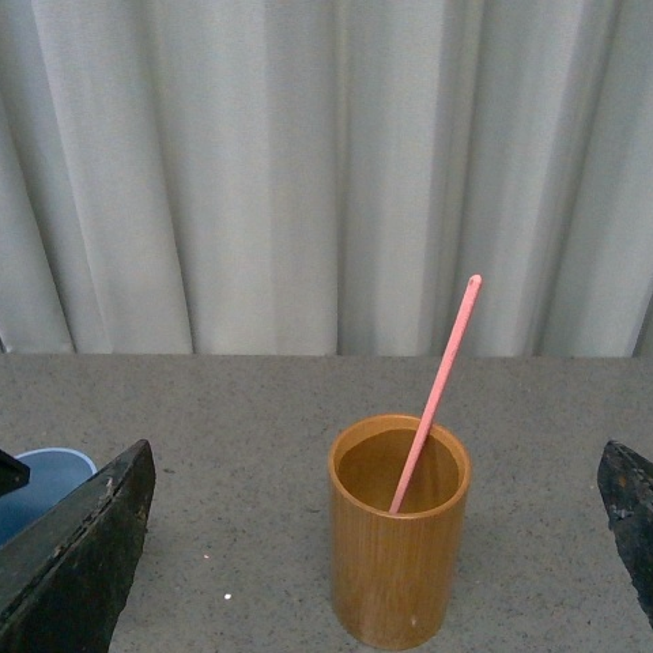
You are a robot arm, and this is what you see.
The remaining forward travel before the fingers are even with the tan holder at (402, 538) is 11.5 cm.
Compared with the fingertips, the tan holder at (402, 538) sits off to the side by 3.4 cm to the right.
